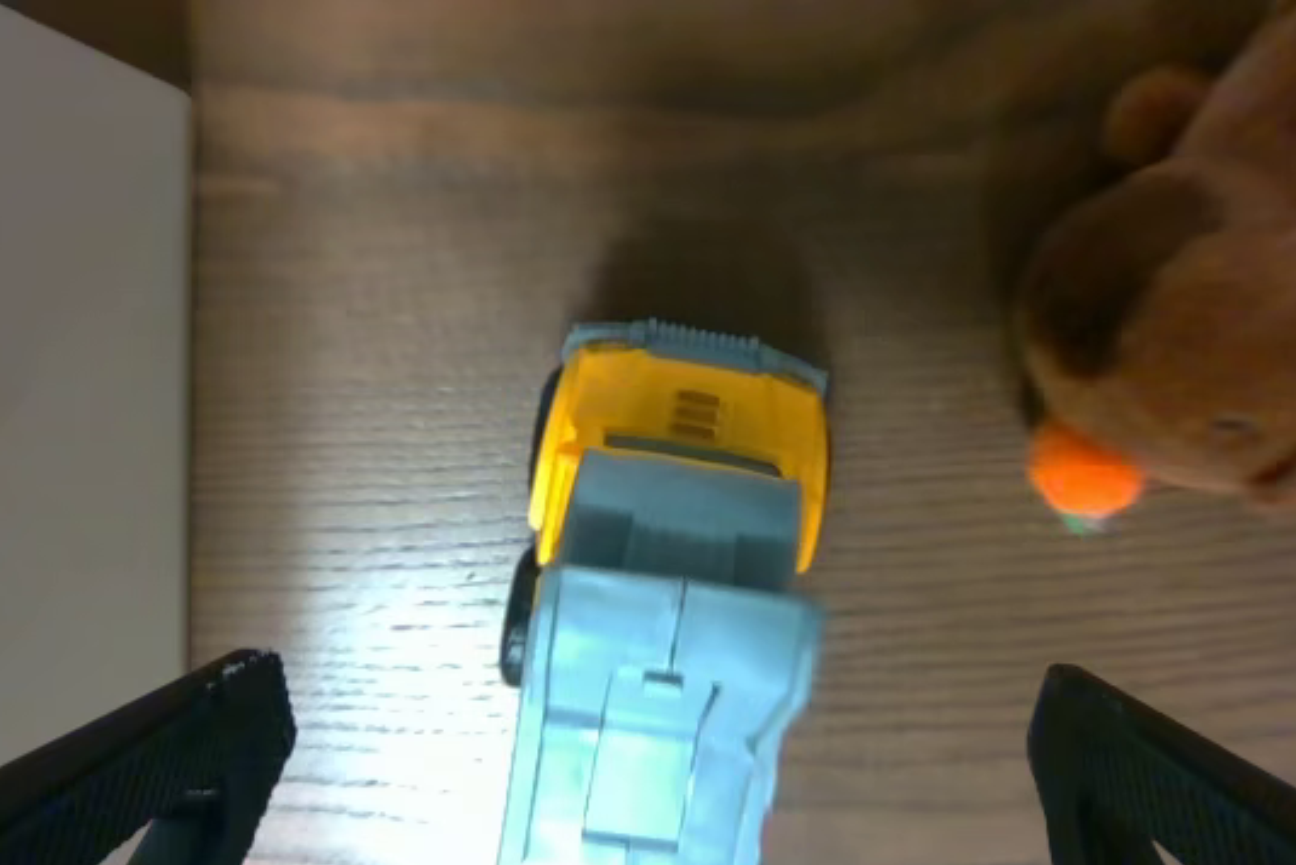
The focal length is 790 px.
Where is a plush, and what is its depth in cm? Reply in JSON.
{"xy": [1224, 313], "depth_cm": 13.0}
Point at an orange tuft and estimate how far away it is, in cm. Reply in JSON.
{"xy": [1088, 483], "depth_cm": 16.3}
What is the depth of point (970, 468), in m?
0.20
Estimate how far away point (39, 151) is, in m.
0.14
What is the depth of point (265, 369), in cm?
19.2
